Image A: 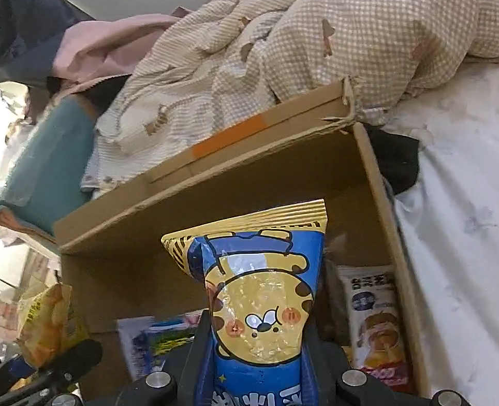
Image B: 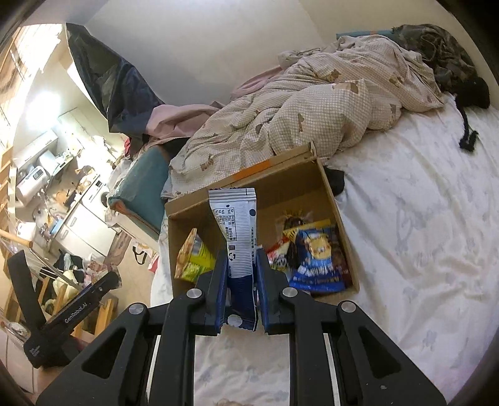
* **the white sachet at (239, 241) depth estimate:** 10.6 centimeters
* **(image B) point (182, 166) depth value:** 80.4 centimeters
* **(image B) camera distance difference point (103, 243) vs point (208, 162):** 149.8 centimeters
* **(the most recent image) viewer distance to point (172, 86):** 136.1 centimeters
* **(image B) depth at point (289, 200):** 34.8 centimeters
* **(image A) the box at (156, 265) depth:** 33.5 centimeters
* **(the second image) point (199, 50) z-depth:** 116.6 centimeters
